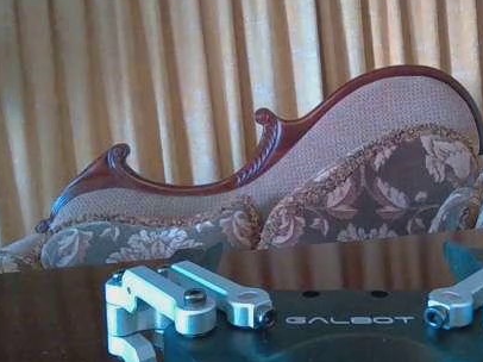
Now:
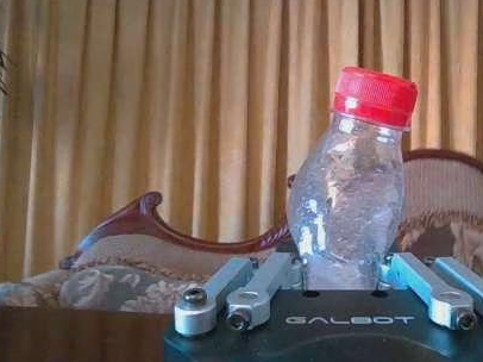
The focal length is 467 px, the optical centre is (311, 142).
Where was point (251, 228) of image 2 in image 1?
[225, 166]
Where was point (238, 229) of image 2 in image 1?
[212, 169]
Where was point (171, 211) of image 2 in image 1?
[141, 161]
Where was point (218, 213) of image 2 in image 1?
[189, 157]
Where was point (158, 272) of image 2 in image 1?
[138, 222]
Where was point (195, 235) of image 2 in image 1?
[169, 181]
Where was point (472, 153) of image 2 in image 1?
[437, 65]
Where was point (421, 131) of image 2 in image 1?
[384, 49]
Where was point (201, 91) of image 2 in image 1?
[152, 33]
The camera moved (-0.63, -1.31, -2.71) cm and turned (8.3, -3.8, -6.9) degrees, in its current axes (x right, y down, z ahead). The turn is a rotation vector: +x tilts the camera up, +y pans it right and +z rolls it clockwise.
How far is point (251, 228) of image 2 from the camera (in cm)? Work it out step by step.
Same point in image 1: (225, 166)
Lens distortion: small
Corrected for the turn = (225, 166) rotated by (-8.3, 3.8, 6.9) degrees = (249, 225)
Shift in y = 225 - 228 = -3 px, too small to triangulate
Depth by eye ≈ 228.3 cm
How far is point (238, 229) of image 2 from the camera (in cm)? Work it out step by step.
Same point in image 1: (212, 169)
Lens distortion: small
Corrected for the turn = (212, 169) rotated by (-8.3, 3.8, 6.9) degrees = (236, 227)
Shift in x = 236 - 238 = -2 px, too small to triangulate
Depth by eye ≈ 227.7 cm
